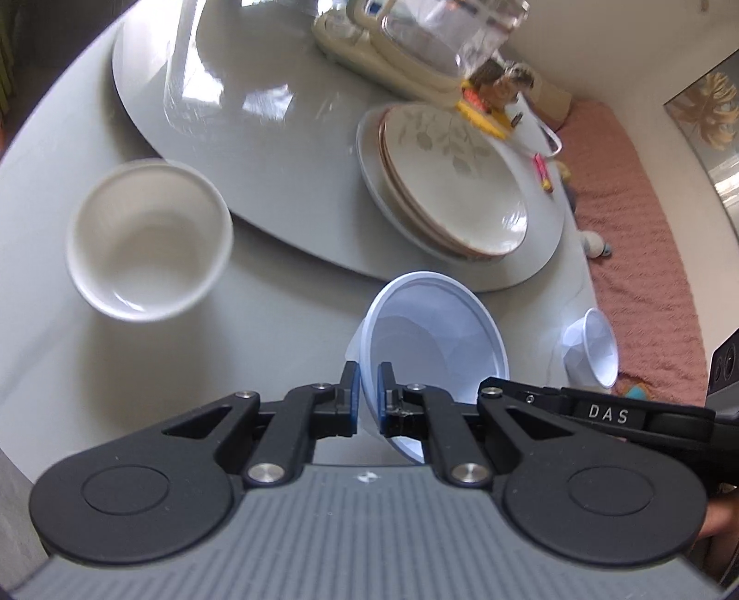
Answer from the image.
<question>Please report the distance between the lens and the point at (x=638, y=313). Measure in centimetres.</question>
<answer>Around 116.4 centimetres.</answer>
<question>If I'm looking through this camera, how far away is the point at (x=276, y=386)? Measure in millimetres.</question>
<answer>244 millimetres from the camera.</answer>
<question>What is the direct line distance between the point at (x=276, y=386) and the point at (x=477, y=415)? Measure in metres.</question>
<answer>Estimated: 0.184 metres.</answer>
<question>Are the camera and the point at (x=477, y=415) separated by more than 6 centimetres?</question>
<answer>yes</answer>
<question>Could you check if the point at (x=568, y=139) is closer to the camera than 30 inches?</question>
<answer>no</answer>
